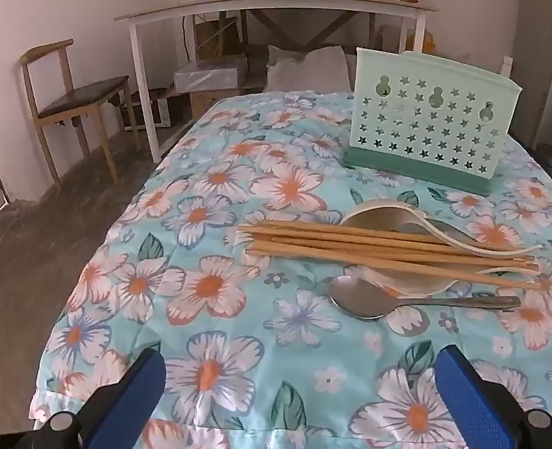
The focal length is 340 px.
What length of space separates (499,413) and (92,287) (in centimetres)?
28.5

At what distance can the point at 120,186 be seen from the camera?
1374 millimetres

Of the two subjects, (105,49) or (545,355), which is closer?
(545,355)

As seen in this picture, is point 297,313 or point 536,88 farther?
point 536,88

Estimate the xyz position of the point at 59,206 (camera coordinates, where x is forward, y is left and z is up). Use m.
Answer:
(1.290, 0.977, 0.107)

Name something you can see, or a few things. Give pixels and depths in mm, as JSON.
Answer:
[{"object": "green utensil holder", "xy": [431, 127], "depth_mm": 337}, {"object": "metal spoon", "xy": [371, 298], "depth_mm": 229}, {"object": "chopsticks", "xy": [388, 247], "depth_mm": 257}]

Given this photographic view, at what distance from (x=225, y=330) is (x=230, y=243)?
84mm

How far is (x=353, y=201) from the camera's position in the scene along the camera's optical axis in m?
0.312

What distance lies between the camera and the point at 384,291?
23.3 centimetres

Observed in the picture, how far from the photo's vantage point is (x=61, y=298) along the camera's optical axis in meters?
0.876

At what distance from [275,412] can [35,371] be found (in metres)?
0.867

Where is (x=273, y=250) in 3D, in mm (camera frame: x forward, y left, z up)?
(267, 2, -20)

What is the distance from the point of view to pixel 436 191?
0.337 meters

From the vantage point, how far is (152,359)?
9.8cm

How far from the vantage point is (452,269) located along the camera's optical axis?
0.241 metres

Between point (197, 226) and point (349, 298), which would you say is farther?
point (197, 226)

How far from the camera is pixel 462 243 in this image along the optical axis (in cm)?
23.6

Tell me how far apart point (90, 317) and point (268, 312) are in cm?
14.0
